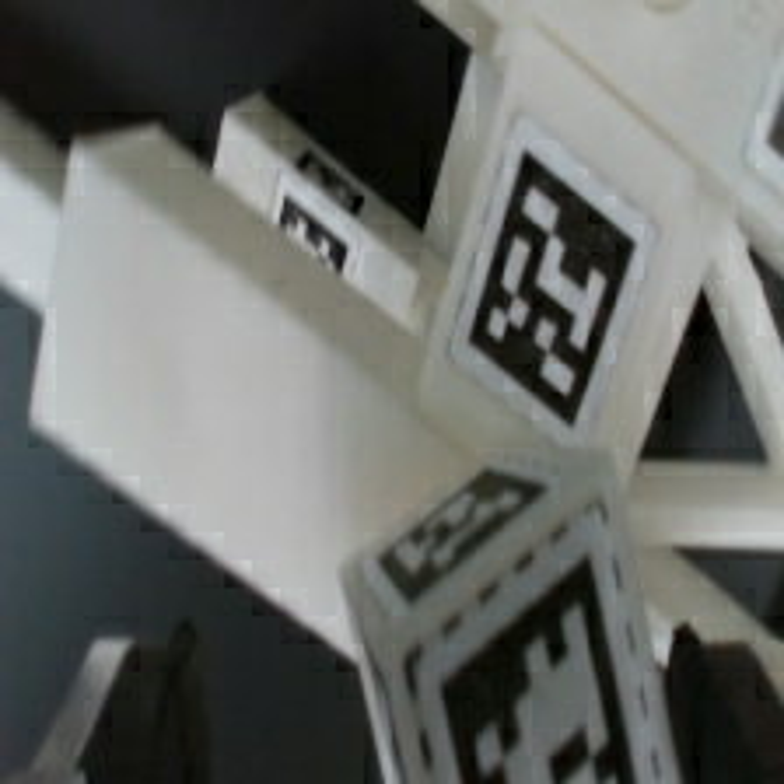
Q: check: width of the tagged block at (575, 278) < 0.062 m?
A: Yes
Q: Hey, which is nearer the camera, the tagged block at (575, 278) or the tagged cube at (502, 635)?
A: The tagged cube
